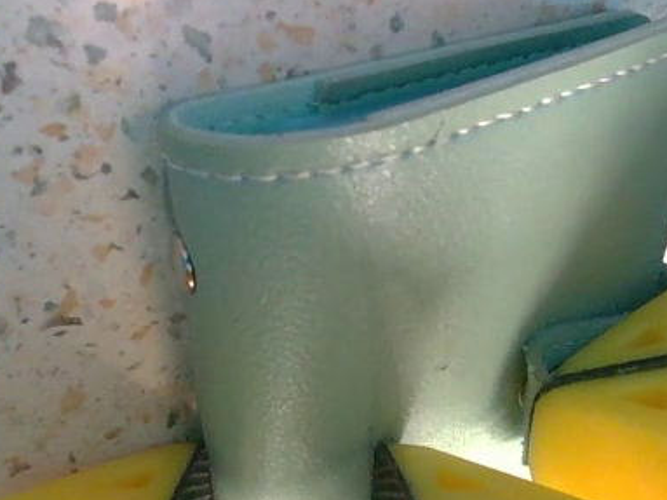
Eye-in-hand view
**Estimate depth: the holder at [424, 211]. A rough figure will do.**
The depth is 3in.

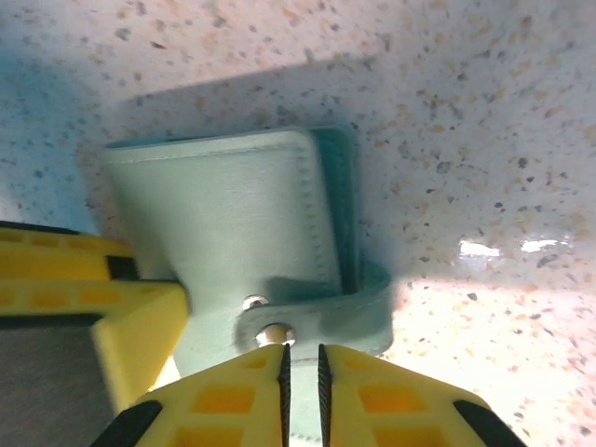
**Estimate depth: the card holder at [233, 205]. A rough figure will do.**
The depth is 4in.

